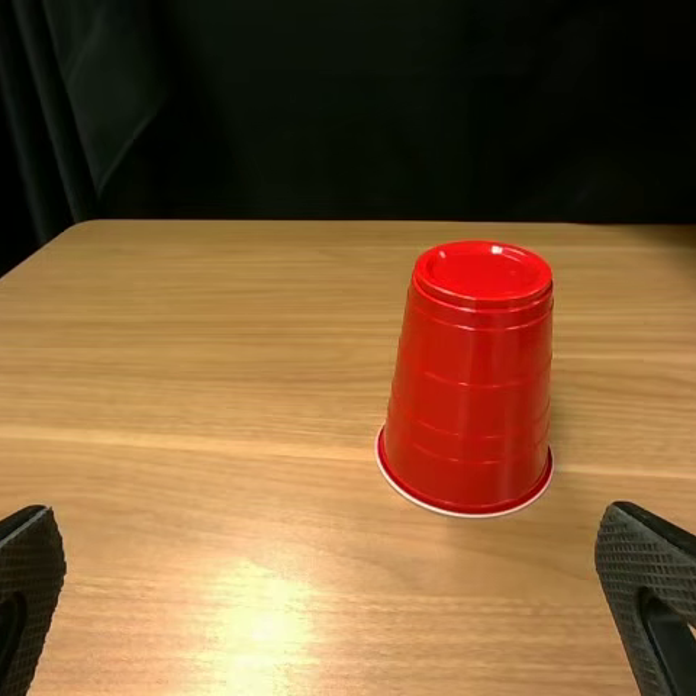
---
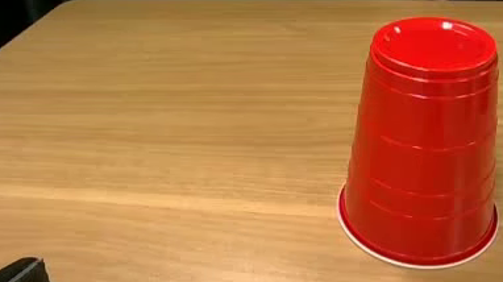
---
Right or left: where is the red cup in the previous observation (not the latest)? right
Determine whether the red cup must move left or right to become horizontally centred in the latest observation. left
